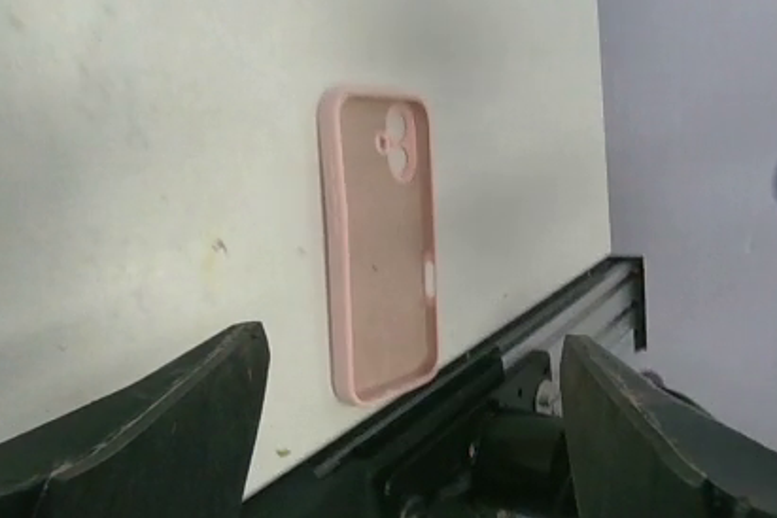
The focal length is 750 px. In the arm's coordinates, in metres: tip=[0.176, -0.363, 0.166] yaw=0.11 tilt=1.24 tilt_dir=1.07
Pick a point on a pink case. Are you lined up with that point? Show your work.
Pink case: pixel (377, 182)
Going straight down, the gripper lands at: (15, 315)
Gap right in the picture ~ 0.171 m
Gap up in the picture ~ 0.057 m
Picture right, in the arm's axes = (cos(yaw), sin(yaw)) = (cos(0.11), sin(0.11)) = (0.994, 0.110)
Picture up, in the arm's axes = (-sin(yaw), cos(yaw)) = (-0.110, 0.994)
Move = gap right * picture right + gap up * picture up = 0.171 * (0.994, 0.110) + 0.057 * (-0.110, 0.994) = (0.164, 0.075) m
Goal = tip + move = (0.176, -0.363) + (0.164, 0.075) = (0.340, -0.288) m
Length of the move = sqrt(0.164**2 + 0.075**2) = 0.180 m
Lined up (within 0.02 m)? 0.180 >= 0.02, so no
